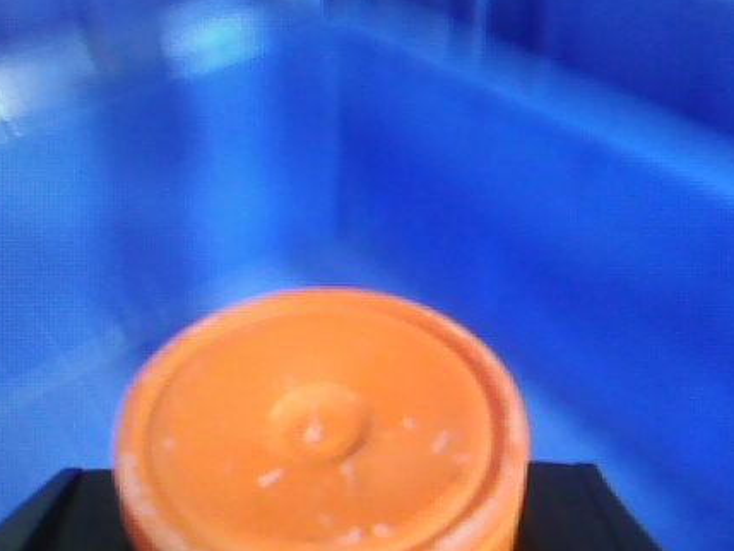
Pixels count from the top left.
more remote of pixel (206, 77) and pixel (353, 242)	Pixel (353, 242).
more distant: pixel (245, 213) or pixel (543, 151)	Pixel (245, 213).
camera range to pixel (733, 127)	48.3 centimetres.
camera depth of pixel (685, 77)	49.3 centimetres.
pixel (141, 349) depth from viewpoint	49.1 centimetres.
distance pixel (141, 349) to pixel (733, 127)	35.5 centimetres.
